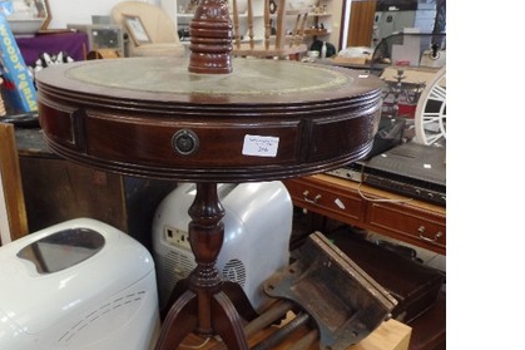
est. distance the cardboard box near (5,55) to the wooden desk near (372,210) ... 1.23 m
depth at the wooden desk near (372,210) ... 1.98 m
